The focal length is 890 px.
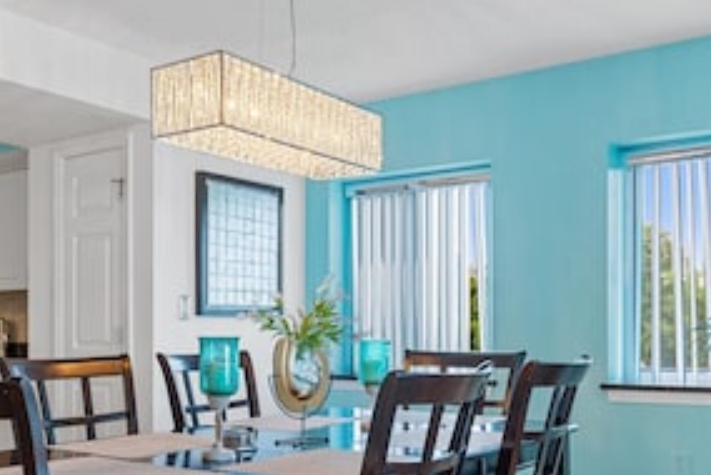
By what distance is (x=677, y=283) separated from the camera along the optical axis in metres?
4.51

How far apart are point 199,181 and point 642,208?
220 cm

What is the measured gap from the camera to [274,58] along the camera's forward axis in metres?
4.46

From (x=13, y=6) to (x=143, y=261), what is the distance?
54.6 inches

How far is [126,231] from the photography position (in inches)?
178

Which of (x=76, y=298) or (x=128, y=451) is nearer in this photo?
(x=128, y=451)

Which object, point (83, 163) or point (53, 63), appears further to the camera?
point (83, 163)

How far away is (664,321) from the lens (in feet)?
14.8

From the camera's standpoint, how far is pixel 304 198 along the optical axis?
18.2 feet

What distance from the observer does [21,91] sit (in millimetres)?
3813

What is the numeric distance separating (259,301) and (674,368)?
7.09 ft

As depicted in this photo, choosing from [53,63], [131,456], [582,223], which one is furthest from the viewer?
[582,223]

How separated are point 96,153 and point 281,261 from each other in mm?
1295

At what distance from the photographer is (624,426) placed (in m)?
4.44

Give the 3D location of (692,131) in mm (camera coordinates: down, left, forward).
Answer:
(-464, -1498, 4439)

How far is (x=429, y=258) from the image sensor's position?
517 centimetres

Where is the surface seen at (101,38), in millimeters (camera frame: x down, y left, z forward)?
(-918, 1178, 4095)

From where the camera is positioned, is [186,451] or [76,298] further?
[76,298]

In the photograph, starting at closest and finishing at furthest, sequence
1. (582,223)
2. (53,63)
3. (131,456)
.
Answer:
(131,456)
(53,63)
(582,223)

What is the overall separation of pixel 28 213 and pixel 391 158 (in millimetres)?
2118

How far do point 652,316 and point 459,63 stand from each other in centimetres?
154

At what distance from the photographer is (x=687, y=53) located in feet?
14.7

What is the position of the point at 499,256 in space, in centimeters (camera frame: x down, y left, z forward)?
(11, -73, 484)
